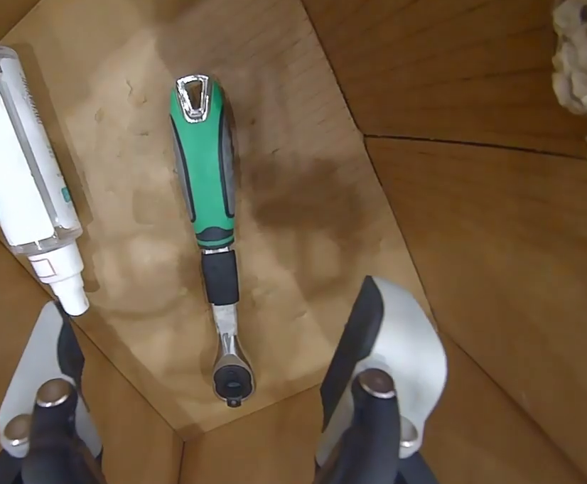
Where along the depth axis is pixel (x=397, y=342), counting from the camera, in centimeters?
It's about 8.9 centimeters away.
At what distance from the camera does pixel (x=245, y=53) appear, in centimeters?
Somewhere near 18.3 centimeters.
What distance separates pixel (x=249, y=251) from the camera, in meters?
The depth is 0.221 meters.
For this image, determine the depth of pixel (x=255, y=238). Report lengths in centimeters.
Estimated at 21.9 centimeters.
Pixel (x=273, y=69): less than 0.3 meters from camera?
Yep
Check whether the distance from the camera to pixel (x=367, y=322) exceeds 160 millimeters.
Nope
